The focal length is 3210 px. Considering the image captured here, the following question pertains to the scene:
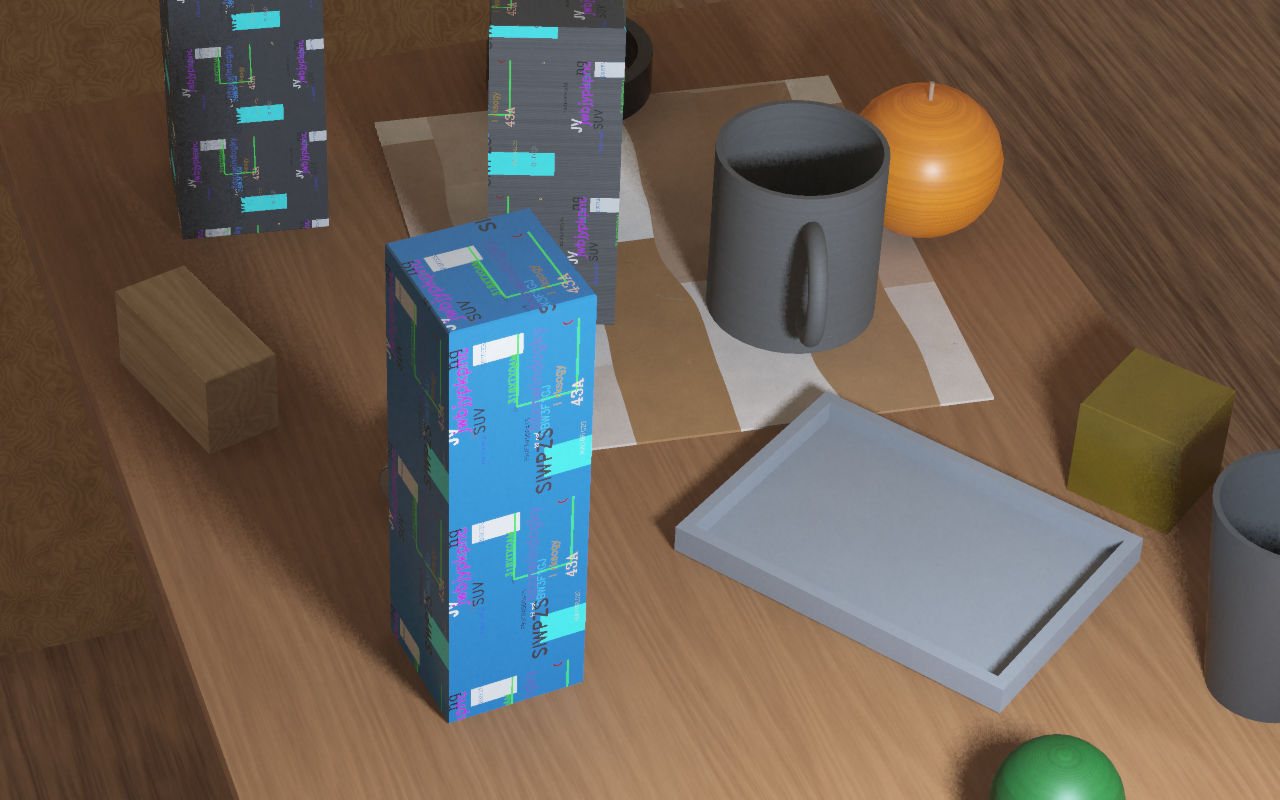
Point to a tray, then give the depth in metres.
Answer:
(910, 549), 1.496 metres

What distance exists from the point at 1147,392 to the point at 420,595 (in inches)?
14.45

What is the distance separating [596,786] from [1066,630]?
23.2 centimetres

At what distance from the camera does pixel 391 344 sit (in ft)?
4.391

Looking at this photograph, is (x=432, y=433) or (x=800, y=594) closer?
(x=432, y=433)

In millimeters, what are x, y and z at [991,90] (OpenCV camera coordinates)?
(336, -296, 3068)

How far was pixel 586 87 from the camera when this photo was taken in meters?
1.535

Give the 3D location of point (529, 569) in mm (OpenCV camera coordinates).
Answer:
(-47, 72, 1367)

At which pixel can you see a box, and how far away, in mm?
[560, 127], 1549 mm

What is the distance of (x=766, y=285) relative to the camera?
1.590 metres

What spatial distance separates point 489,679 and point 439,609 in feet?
0.149

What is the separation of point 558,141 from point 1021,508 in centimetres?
28.4

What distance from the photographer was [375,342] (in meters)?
1.610

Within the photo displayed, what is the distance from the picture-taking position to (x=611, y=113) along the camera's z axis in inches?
60.80

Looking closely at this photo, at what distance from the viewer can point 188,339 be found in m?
1.533

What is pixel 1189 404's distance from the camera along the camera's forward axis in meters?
1.509

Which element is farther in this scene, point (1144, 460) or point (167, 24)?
point (167, 24)

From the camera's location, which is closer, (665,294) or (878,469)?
(878,469)

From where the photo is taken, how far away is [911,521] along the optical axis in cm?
151.2
